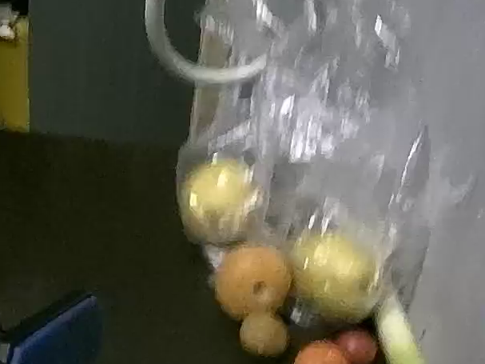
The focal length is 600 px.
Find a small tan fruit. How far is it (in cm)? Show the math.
Pixel: (263, 331)
Endpoints: (239, 335), (288, 335)
Size in the image = 288 − 239 = 49 px
Real size ≈ 2.9 cm
Distance = focal length × real size / size in the image = 600 × 2.9 / 49 = 35.5 cm
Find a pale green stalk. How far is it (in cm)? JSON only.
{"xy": [399, 353], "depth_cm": 34.7}
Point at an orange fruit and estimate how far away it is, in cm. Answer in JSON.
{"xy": [255, 278], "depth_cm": 35.6}
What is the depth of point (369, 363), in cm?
35.3
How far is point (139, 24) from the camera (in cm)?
110.9
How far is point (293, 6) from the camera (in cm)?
40.0
